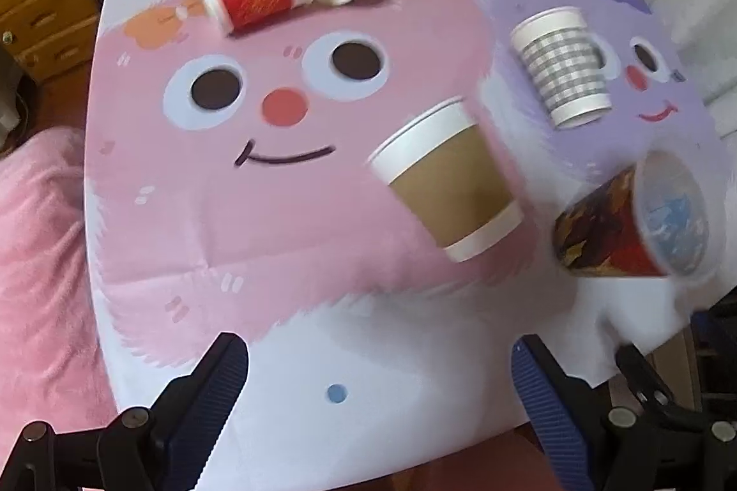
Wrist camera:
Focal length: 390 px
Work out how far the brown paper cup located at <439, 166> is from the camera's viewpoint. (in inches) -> ~8.8 in
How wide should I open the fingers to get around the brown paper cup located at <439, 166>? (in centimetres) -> ~6.1 cm
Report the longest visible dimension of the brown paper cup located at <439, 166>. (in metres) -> ~0.087 m
